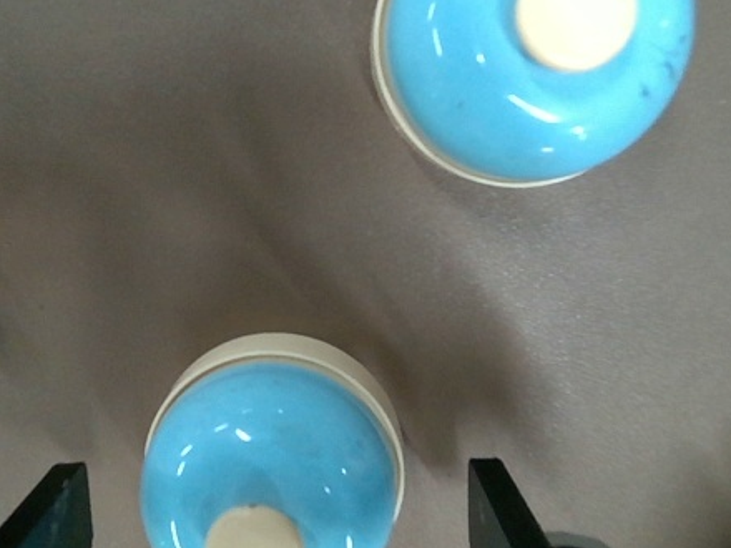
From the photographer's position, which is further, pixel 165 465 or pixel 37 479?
pixel 37 479

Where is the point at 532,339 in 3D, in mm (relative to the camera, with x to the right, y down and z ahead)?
(40, 16, 161)

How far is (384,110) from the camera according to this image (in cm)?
14.9

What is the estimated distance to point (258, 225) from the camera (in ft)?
0.51

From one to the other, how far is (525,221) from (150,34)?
99 millimetres

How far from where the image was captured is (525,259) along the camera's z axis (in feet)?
0.52

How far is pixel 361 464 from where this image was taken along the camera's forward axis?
138 millimetres

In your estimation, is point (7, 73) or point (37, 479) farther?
point (37, 479)

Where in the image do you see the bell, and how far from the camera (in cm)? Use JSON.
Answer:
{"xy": [271, 475], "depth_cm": 13.1}

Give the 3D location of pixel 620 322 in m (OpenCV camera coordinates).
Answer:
(0.061, 0.012, 0.161)

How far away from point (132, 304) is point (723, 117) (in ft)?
0.48

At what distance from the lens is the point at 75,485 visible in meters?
0.14

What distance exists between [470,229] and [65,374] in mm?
109

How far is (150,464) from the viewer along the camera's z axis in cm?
13.9

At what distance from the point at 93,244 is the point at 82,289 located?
0.039ft

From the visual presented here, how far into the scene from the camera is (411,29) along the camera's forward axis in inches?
4.74

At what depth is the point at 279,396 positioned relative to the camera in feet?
0.45

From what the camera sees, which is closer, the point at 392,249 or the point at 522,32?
the point at 522,32
